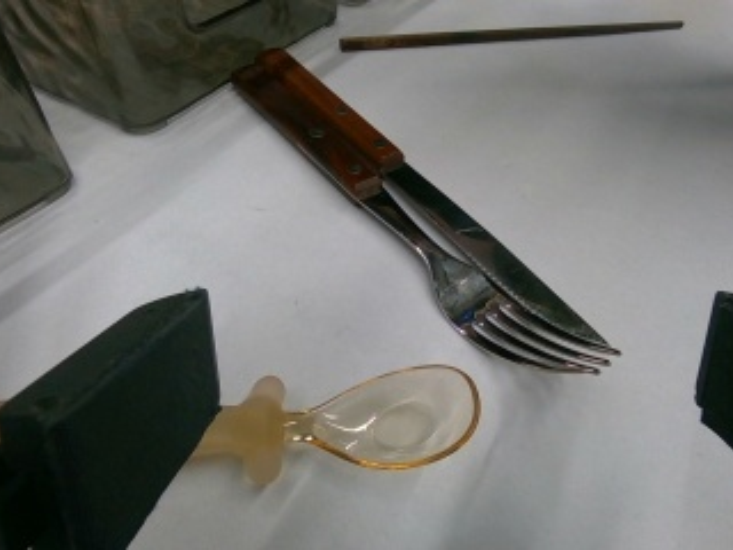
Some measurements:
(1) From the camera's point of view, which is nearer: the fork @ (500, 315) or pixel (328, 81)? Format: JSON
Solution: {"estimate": "fork @ (500, 315)"}
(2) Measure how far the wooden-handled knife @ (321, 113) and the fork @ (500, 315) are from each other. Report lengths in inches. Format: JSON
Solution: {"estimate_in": 4.6}
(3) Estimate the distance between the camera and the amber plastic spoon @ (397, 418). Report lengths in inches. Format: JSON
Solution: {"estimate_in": 5.5}
